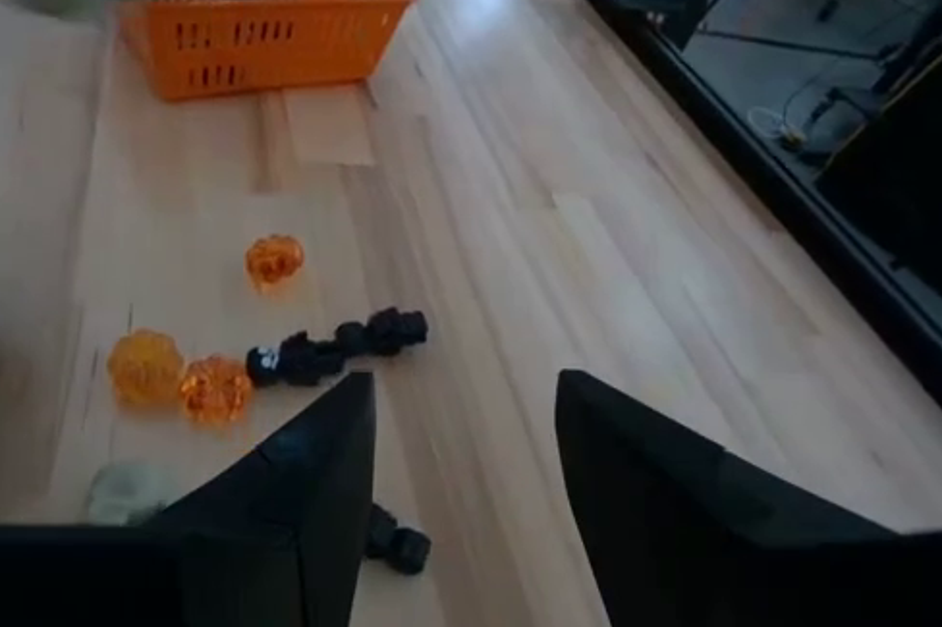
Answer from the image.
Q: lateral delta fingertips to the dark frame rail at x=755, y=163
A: 21.5cm right
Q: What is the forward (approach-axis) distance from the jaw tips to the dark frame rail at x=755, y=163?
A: 31.1cm
